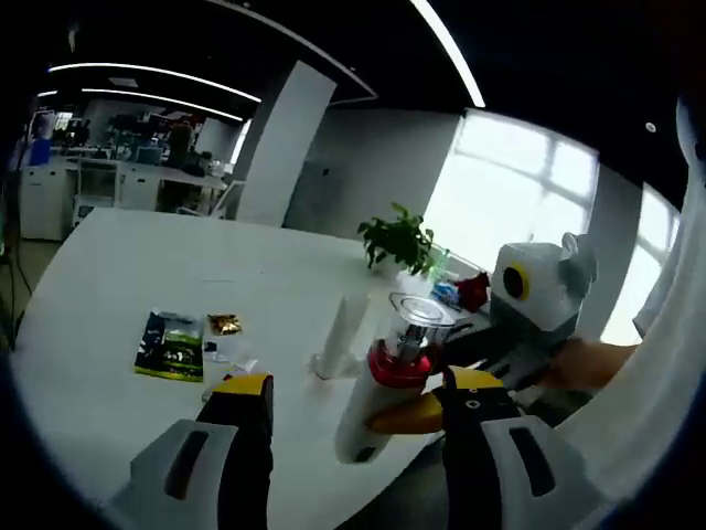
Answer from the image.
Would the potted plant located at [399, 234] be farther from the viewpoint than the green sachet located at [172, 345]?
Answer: Yep
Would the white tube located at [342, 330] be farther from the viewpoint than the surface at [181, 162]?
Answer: Nope
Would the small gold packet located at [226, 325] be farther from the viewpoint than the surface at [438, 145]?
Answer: Nope
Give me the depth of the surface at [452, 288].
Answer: 114.7cm
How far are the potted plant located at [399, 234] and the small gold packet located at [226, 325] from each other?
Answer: 83.6cm
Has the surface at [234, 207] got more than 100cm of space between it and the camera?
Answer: Yep
